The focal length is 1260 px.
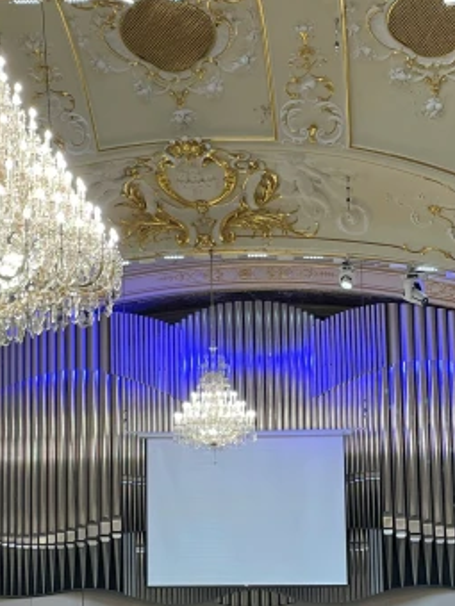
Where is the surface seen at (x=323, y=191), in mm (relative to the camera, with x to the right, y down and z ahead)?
(971, -1123, 12682)

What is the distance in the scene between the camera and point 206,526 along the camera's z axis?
2006 cm

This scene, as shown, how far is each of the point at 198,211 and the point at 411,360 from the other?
26.8ft

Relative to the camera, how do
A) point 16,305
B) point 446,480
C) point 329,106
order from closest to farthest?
point 16,305 < point 329,106 < point 446,480

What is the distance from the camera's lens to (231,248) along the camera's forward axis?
13.4 m

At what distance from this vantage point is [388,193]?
12.5 metres

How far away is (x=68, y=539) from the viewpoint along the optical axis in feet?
67.0

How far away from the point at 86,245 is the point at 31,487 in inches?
563

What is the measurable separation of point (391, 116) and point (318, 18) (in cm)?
149

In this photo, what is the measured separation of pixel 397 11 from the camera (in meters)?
9.84

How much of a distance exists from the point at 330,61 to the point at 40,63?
96.8 inches

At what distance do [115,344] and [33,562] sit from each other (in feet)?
12.3

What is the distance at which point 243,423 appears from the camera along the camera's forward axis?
15.9m

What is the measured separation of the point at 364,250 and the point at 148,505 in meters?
8.39

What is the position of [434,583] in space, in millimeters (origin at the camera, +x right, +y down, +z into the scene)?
(3308, 4491, 20123)

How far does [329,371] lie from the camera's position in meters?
20.6

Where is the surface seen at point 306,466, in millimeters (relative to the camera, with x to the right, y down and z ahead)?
(1260, 2619, 20216)

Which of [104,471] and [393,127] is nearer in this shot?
[393,127]

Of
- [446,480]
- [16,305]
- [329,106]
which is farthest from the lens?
[446,480]

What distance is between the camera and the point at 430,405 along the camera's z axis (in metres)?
20.2

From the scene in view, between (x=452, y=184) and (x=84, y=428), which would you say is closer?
(x=452, y=184)

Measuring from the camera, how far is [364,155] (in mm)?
11810

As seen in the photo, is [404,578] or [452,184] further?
[404,578]
